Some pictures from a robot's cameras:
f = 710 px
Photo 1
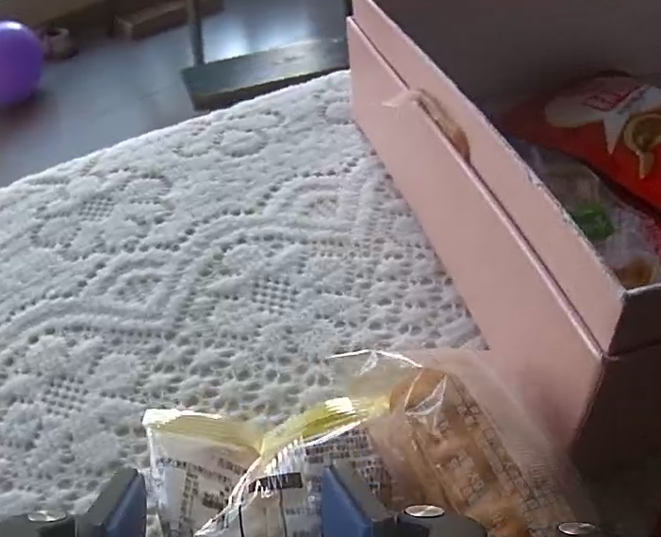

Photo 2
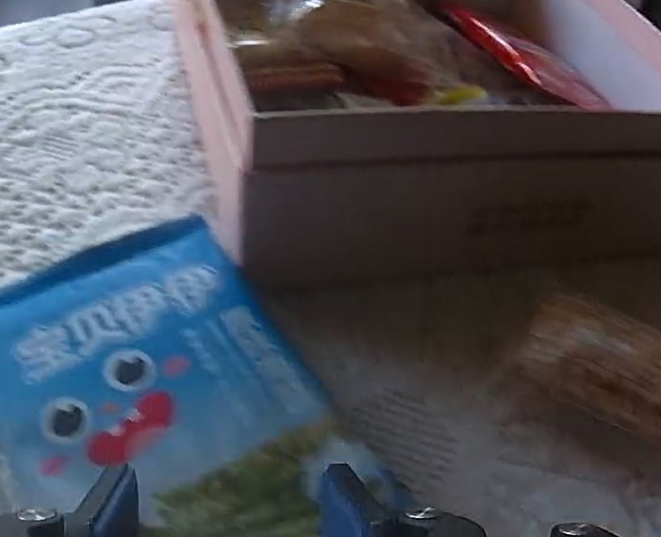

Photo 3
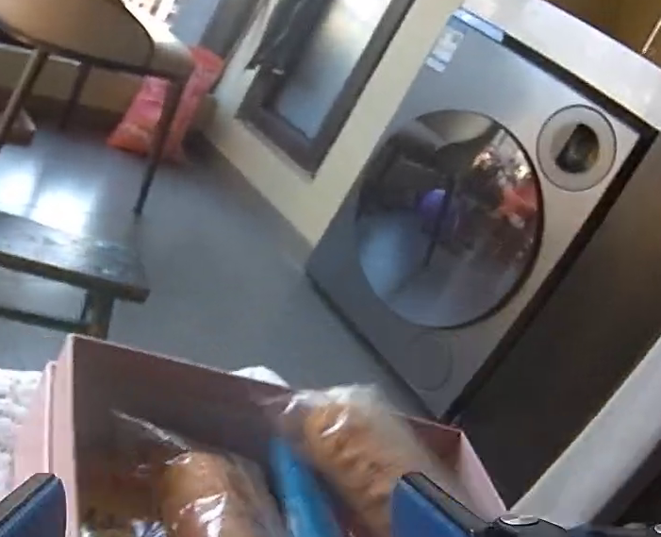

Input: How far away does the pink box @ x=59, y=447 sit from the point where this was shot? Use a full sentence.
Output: Relative to the camera, the pink box @ x=59, y=447 sits at a depth of 18.8 centimetres.
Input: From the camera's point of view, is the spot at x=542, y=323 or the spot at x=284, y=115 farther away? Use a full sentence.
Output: Of the spot at x=284, y=115 and the spot at x=542, y=323, the more remote from the camera is the spot at x=284, y=115.
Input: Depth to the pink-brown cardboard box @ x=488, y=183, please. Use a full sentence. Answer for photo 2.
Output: The depth of the pink-brown cardboard box @ x=488, y=183 is 22.1 centimetres.
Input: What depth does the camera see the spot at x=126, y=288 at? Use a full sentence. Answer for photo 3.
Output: The range from the camera to the spot at x=126, y=288 is 101.8 centimetres.
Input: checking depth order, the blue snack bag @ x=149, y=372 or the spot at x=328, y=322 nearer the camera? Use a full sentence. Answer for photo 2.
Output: From the camera's viewpoint, the closer of the blue snack bag @ x=149, y=372 and the spot at x=328, y=322 is the blue snack bag @ x=149, y=372.
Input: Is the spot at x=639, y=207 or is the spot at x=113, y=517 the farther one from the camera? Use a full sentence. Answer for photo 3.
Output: Comparing how far the spot at x=639, y=207 and the spot at x=113, y=517 are from the camera, the farther is the spot at x=639, y=207.
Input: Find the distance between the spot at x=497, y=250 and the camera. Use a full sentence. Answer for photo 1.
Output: Along the camera's viewing axis, the spot at x=497, y=250 is 19.6 centimetres out.
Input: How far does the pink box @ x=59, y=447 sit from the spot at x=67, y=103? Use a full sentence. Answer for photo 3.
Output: The real-world distance between the spot at x=67, y=103 and the pink box @ x=59, y=447 is approximately 196.8 centimetres.
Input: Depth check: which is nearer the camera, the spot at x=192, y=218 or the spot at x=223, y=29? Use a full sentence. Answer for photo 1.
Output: In the depth comparison of the spot at x=192, y=218 and the spot at x=223, y=29, the closer one is the spot at x=192, y=218.
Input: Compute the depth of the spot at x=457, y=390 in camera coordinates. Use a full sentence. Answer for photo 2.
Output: From the lens, the spot at x=457, y=390 is about 21.6 centimetres away.
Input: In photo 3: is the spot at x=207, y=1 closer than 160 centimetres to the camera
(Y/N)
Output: N
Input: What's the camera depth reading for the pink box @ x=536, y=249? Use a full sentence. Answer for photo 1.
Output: The pink box @ x=536, y=249 lies at roughly 17.3 centimetres from the camera.
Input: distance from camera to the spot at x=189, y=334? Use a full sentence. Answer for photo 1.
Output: Measured from the camera, the spot at x=189, y=334 is 22.8 centimetres away.
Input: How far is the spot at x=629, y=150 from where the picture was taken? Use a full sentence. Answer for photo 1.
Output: The depth of the spot at x=629, y=150 is 26.6 centimetres.
